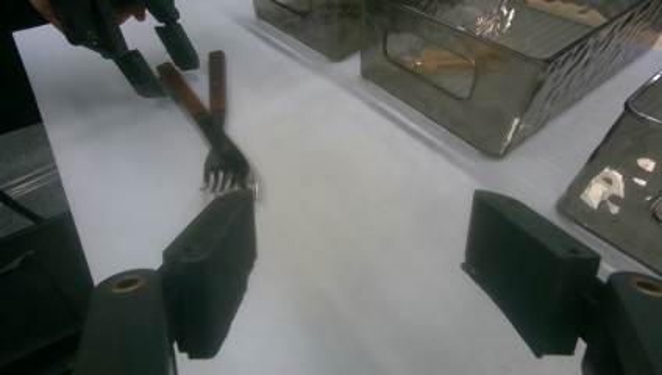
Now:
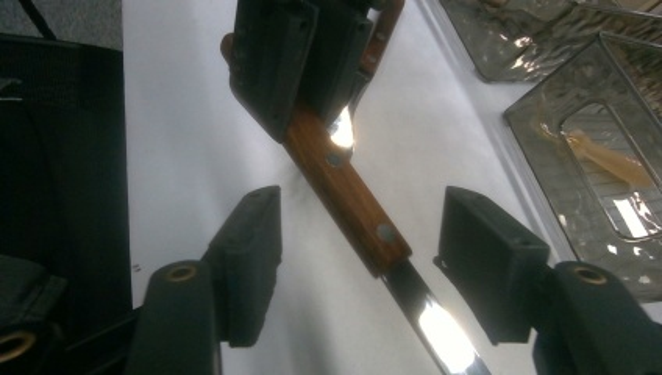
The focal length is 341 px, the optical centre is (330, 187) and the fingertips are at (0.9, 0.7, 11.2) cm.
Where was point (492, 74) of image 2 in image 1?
[339, 52]
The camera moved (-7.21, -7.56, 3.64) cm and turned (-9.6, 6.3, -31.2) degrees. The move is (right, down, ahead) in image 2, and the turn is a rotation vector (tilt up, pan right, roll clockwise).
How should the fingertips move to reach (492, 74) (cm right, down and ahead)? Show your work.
Match in image 1: (339, 52)
Lens distortion: small
With the camera's turn undone = (339, 52) rotated by (9.6, -6.3, 31.2) degrees = (392, 2)
Parallax in x = 392 − 492 = -100 px
Pixels from centre = 392 − 330 = 62 px
Depth = (focal length × move right − pixels from centre × move ahead) / parallax = (341 × (-7.21) − 62 × 3.64) / (-100) = (-2458.61 − 225.68) / (-100) = -2684.29 / (-100) = 26.8 cm
Right of the camera = (x − centre x) × depth / focal length = (492 − 330) × 26.8 / 341 = 12.7 cm
Down from the camera = (y − centre y) × depth / focal length = (74 − 187) × 26.8 / 341 = -8.9 cm
From the fingertips = (right, down, depth) − fingertips = (12.7, -8.9, 26.8) − (0.9, 0.7, 11.2) = (11.8, -9.6, 15.6) cm
Between the fingers? no
